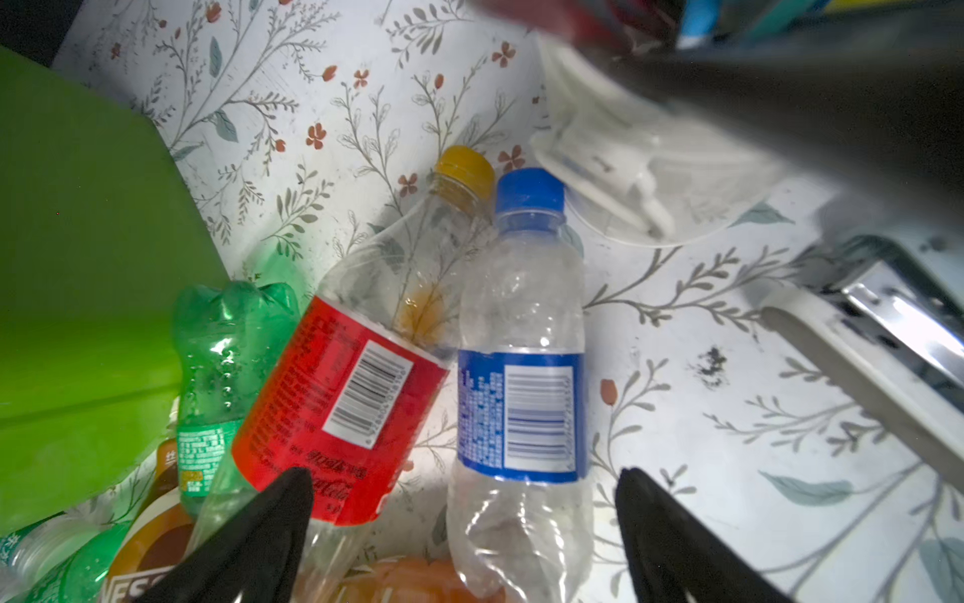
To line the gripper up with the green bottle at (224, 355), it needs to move 12.1 cm to the left.
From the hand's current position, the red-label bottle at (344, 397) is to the left.
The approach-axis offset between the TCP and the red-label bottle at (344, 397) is 3.5 cm.
